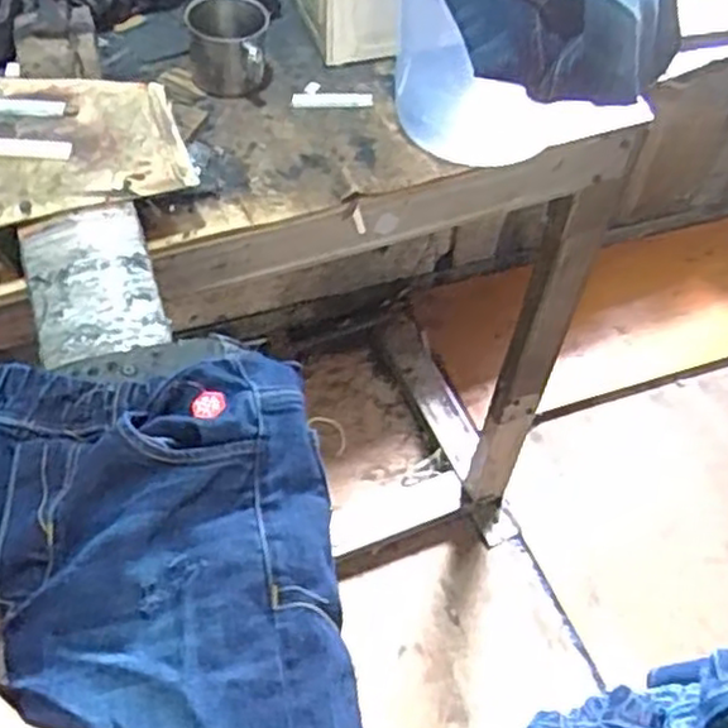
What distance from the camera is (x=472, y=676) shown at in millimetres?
1392

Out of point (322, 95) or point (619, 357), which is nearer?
point (322, 95)

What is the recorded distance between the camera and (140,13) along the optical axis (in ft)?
3.10

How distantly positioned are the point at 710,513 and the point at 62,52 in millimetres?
1323

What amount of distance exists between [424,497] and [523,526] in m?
0.18

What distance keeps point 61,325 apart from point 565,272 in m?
0.68

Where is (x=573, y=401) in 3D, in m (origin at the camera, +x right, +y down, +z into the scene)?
(0.403, 0.071, 1.685)

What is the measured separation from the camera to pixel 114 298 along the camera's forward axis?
65.9 centimetres

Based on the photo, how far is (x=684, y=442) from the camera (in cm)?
167.4

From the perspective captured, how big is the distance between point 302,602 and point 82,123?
1.585ft

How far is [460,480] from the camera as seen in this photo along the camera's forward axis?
153.0 centimetres

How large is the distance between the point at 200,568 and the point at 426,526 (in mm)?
1033

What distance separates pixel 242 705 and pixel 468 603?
103.1 cm

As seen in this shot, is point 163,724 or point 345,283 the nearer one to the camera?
point 163,724

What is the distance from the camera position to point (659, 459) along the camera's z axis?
165.7 cm

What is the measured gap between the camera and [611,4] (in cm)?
64.6

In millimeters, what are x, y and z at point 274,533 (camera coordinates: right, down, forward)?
(-55, 105, 534)

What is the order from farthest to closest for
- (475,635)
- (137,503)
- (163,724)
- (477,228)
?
(477,228) → (475,635) → (137,503) → (163,724)

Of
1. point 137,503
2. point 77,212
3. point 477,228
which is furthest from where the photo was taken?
point 477,228

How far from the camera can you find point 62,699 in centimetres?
48.1

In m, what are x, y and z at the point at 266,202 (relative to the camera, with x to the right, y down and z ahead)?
(-0.091, -0.150, 0.800)

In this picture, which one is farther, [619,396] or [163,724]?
[619,396]

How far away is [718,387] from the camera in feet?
5.72
